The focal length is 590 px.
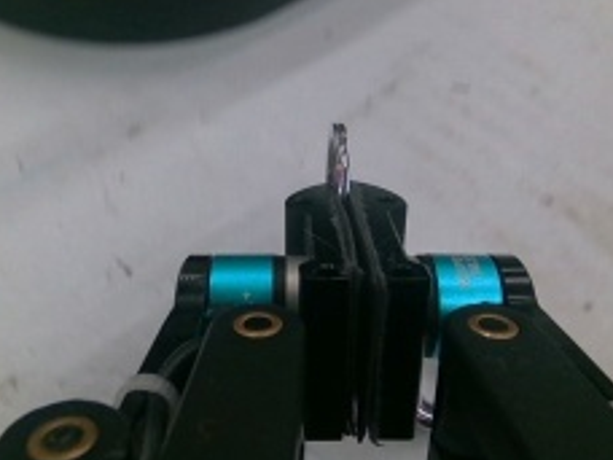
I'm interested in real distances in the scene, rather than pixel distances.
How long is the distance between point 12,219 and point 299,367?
9.7 cm

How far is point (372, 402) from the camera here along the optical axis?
0.087m

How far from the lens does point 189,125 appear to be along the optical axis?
15.7 cm

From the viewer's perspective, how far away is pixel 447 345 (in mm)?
75

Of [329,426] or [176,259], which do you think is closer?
[329,426]

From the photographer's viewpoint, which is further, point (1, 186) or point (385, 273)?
point (1, 186)

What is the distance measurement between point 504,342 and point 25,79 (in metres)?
0.143

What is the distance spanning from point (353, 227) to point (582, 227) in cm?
9.1

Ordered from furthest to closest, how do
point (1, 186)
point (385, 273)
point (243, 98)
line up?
point (243, 98)
point (1, 186)
point (385, 273)

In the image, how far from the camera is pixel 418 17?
195 mm

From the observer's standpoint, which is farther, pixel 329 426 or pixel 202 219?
pixel 202 219

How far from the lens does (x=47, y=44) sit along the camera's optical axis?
0.164 metres

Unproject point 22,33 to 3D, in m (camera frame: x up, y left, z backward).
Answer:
(0.057, 0.082, -0.165)

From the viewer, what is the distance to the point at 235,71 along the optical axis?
170 mm

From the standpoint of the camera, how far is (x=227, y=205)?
145mm

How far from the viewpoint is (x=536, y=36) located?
0.653ft

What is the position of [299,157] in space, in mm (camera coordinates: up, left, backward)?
(19, 2, -156)

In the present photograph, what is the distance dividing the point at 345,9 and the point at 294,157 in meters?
0.066

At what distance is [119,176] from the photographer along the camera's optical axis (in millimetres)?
145

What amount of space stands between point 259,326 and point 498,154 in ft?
0.380

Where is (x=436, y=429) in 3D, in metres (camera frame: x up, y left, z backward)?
(-0.028, -0.018, -0.082)

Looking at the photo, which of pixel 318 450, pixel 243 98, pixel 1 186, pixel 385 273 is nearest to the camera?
pixel 385 273

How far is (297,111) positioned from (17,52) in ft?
0.264
